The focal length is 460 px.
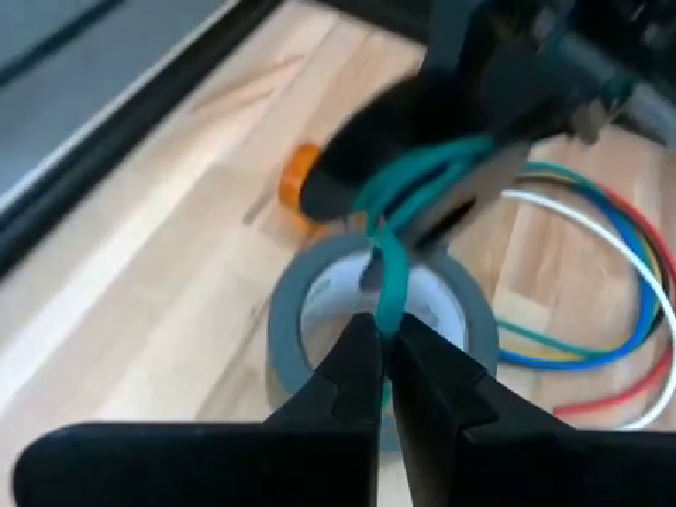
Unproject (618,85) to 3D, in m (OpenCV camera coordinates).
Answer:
(0.082, -0.049, 0.133)

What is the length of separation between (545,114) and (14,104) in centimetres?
166.5

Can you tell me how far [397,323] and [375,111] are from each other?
7.3cm

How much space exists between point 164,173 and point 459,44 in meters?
0.236

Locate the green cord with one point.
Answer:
(386, 299)

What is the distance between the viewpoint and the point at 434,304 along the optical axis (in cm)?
22.4

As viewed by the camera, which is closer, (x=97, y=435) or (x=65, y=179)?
(x=97, y=435)

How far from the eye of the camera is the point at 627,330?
0.307 m

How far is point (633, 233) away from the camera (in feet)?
1.143

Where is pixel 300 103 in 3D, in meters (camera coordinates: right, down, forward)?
(-0.031, -0.123, 0.376)

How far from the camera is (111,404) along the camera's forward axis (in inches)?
9.31

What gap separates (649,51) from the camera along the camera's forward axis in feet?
0.428

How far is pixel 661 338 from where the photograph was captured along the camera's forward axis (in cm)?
30.8

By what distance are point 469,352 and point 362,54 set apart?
1.048ft

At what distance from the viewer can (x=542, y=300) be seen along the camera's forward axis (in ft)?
1.017

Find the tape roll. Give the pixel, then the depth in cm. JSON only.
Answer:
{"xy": [290, 323], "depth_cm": 19.6}

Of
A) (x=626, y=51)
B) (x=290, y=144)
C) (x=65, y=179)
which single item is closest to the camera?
(x=626, y=51)

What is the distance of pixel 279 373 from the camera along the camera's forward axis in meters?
0.185

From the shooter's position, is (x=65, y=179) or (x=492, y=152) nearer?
(x=492, y=152)
